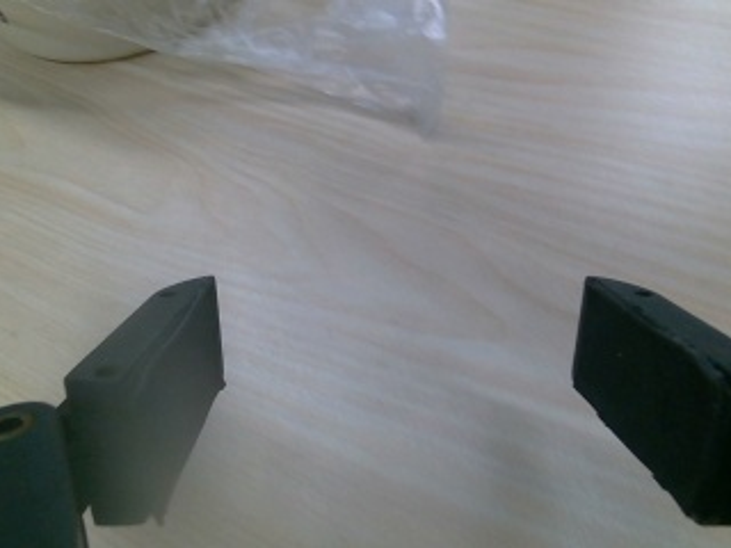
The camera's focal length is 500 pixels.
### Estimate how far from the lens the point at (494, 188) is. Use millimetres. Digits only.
173

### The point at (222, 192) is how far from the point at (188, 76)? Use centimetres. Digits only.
7.1

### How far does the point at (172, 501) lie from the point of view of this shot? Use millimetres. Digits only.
125

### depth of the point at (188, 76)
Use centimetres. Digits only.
21.2

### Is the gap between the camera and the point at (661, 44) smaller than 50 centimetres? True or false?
true

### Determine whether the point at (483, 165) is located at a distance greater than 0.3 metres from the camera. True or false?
false

